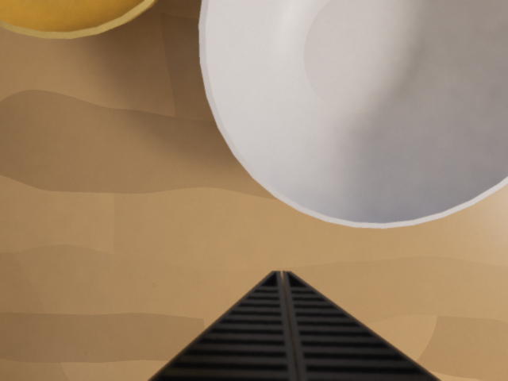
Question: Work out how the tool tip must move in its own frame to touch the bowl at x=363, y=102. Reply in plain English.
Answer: I'd say 0.058m to the right, 0.053m up and 0.115m forward.

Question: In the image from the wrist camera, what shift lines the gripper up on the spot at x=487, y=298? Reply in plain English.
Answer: Shift it 0.175m to the right and 0.100m down.

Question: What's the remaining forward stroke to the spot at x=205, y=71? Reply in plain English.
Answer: I'd say 0.059m.

